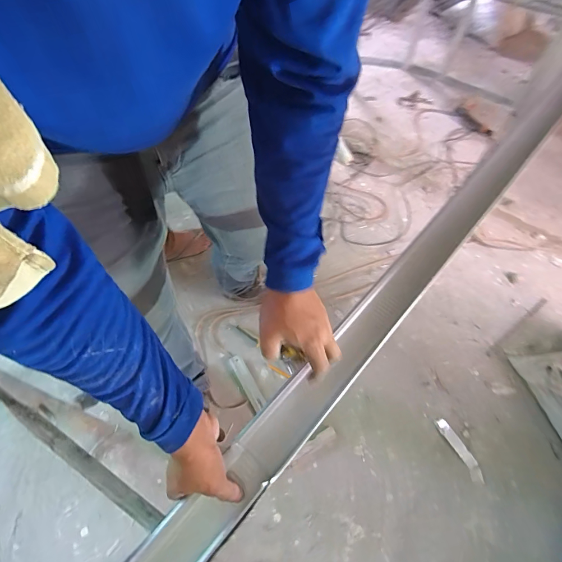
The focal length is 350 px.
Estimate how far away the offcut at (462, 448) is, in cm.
95.7
